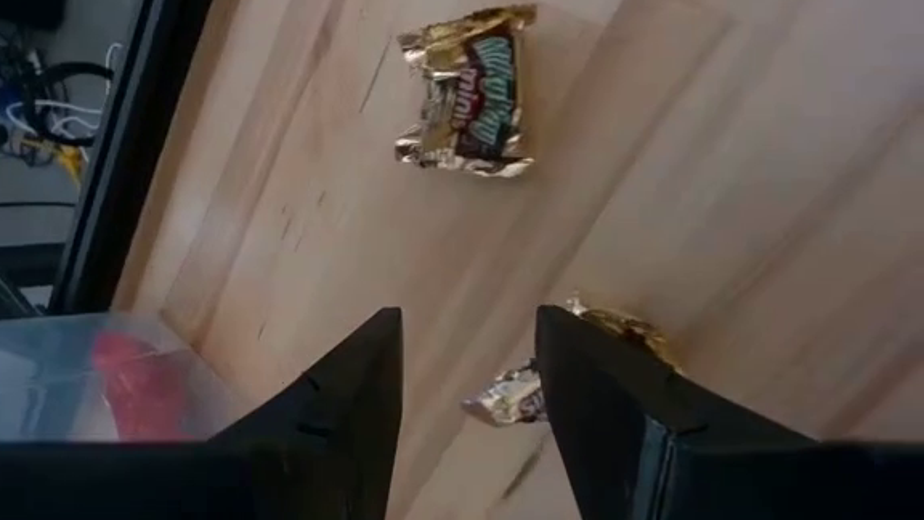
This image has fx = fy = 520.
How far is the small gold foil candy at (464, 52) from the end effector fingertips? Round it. I estimate 0.07m.
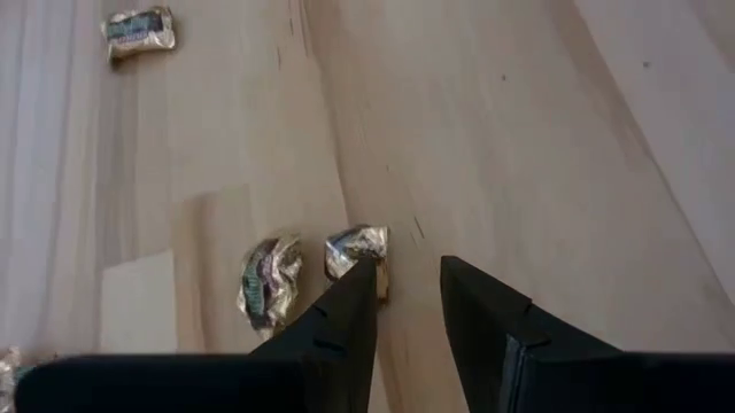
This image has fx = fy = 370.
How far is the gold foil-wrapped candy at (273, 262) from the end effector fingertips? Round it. I estimate 0.07m.
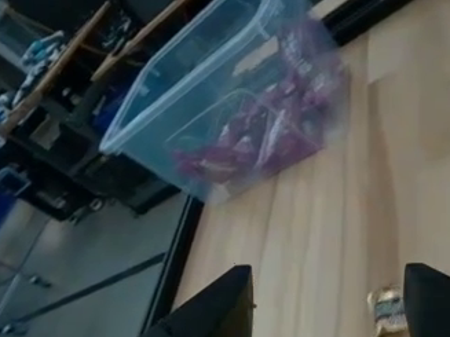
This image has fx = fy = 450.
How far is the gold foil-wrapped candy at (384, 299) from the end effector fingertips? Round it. I estimate 0.19m.
